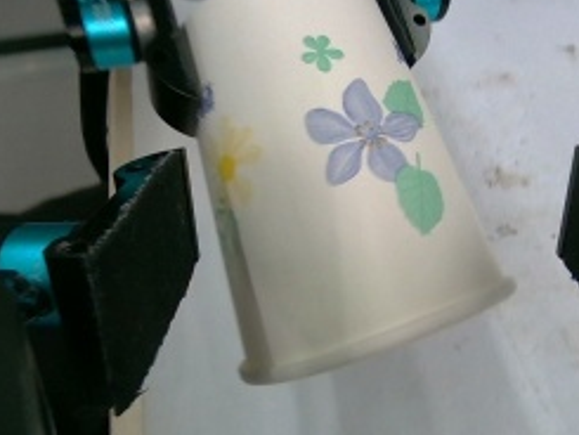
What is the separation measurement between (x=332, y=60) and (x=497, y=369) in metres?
0.14

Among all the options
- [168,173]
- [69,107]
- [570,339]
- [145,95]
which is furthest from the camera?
[69,107]

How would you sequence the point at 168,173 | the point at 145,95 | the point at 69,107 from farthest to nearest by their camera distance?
the point at 69,107, the point at 145,95, the point at 168,173

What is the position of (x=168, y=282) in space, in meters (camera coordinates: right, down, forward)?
(-0.022, 0.012, 0.096)

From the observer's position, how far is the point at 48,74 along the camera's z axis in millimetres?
1381

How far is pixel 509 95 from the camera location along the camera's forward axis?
272 millimetres

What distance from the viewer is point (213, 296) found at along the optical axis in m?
0.22

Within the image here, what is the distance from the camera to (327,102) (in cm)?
10.8

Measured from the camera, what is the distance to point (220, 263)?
23.0 cm

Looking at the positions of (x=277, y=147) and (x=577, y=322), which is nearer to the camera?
(x=277, y=147)

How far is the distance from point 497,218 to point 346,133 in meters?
0.15

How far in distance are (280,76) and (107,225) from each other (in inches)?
2.03

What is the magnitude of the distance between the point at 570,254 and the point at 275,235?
61 mm

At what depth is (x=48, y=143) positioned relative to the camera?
122.9 cm

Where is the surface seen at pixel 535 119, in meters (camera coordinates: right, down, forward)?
(0.130, -0.052, 0.260)

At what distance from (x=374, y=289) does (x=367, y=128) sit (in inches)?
1.32

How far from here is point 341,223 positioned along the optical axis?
103mm

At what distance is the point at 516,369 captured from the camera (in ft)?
0.61

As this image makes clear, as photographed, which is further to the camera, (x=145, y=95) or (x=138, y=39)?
(x=145, y=95)

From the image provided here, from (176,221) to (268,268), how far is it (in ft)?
0.07

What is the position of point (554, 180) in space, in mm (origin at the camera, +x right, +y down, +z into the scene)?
(127, -17, 234)

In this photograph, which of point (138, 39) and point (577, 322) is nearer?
point (138, 39)

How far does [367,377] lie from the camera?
19.2 cm
